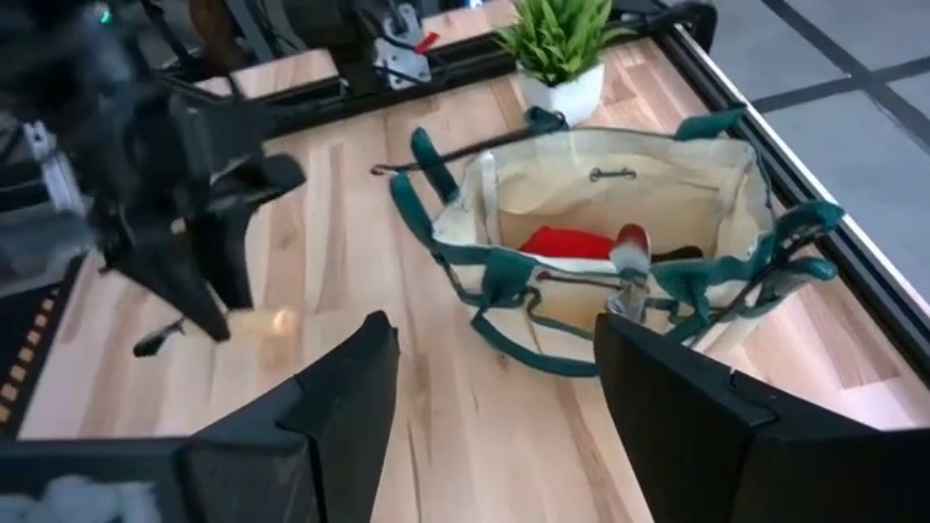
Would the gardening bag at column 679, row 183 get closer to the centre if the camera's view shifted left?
no
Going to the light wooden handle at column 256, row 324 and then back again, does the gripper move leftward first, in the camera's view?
yes
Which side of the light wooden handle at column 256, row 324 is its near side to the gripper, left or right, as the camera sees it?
right
